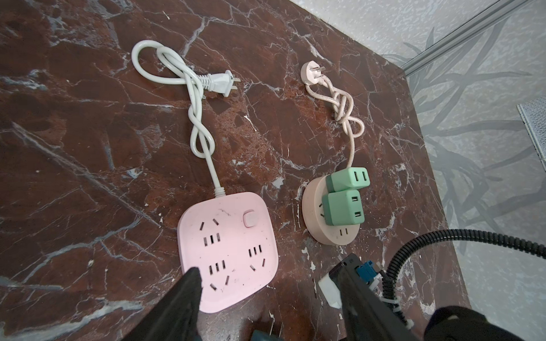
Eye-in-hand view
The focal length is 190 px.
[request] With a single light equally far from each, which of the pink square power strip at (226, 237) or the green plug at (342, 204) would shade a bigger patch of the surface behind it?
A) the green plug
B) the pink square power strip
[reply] B)
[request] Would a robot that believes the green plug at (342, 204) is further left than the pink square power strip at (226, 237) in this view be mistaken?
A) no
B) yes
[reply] B)
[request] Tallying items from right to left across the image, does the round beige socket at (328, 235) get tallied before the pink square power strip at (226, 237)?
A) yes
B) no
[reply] A)
